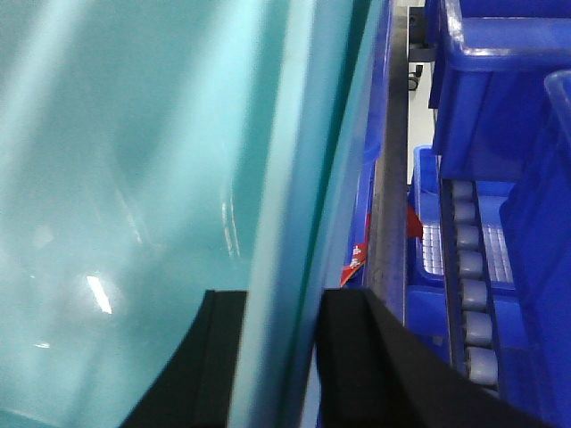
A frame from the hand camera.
Prompt: am i right that the point at (76, 67) is further from camera than the point at (560, 89)
Response: no

Prompt: am i right that the point at (148, 406) is further from camera than the point at (90, 30)
Response: no

Prompt: what depth is the point at (235, 46) at
Answer in meters. Roughly is fine.
Response: 0.24 metres

Prompt: Range to the point at (58, 185) (meters)? Roughly is fine.
Response: 0.23 metres

Prompt: does the point at (273, 74) exceed 0.5 metres in distance from the camera
Response: no

